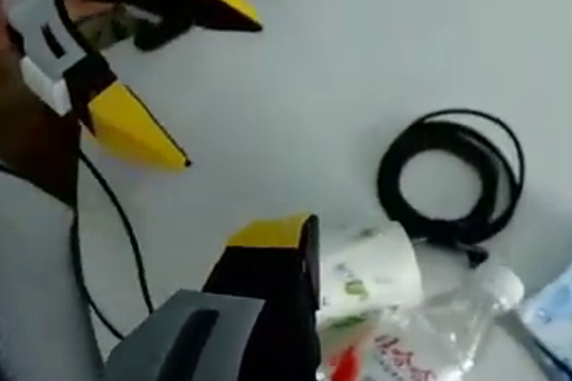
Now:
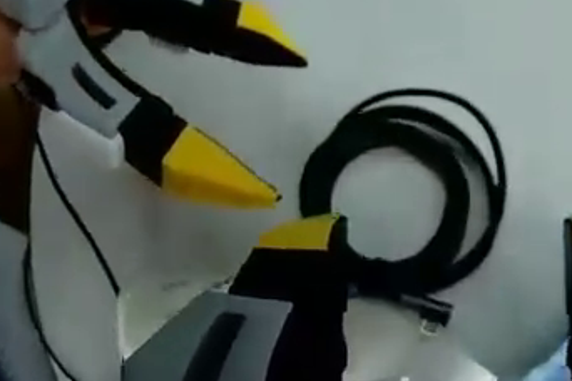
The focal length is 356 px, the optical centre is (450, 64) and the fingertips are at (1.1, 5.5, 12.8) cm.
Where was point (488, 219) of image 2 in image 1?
[510, 198]
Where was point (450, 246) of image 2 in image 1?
[487, 213]
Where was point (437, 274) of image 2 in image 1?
[480, 230]
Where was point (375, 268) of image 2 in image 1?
[435, 224]
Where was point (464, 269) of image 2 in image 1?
[494, 228]
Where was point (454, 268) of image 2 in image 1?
[489, 226]
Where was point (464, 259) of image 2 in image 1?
[495, 221]
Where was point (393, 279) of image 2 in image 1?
[449, 232]
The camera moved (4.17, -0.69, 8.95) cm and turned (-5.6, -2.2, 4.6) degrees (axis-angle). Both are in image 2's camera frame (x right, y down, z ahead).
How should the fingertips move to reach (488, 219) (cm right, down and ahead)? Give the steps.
In image 1: (510, 198)
Lens distortion: large, but it has little effect on this depth
Without the rotation = (510, 198) rotated by (5.6, 2.2, -4.6) degrees = (531, 155)
Shift in y = 155 - 219 = -64 px
Pixels from centre = 155 - 64 = 91 px
Depth = (focal length * move down - pixels from centre * move ahead) / shift = (356 * (-0.69) - 91 * 8.95) / (-64) = (-245.64 - 814.45) / (-64) = -1060.09 / (-64) = 16.6 cm
Right of the camera: about 2.0 cm
Down from the camera: about 7.8 cm
Offset = (right, down, depth) - fingertips = (2.0, 7.8, 16.6) - (1.1, 5.5, 12.8) = (0.9, 2.3, 3.8) cm
Between the fingers? no
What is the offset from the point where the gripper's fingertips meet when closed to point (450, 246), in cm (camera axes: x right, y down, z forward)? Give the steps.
In image 1: (487, 213)
Lens distortion: large, but it has little effect on this depth
Without the rotation = (487, 213) rotated by (5.6, 2.2, -4.6) degrees = (509, 170)
Shift in y = 170 - 246 = -76 px
Pixels from centre = 170 - 64 = 106 px
Depth = (focal length * move down - pixels from centre * move ahead) / shift = (356 * (-0.69) - 106 * 8.95) / (-76) = (-245.64 - 948.7) / (-76) = -1194.34 / (-76) = 15.7 cm
Right of the camera: about 0.0 cm
Down from the camera: about 8.8 cm
Offset = (right, down, depth) - fingertips = (0.0, 8.8, 15.7) - (1.1, 5.5, 12.8) = (-1.1, 3.3, 2.9) cm
Between the fingers? no
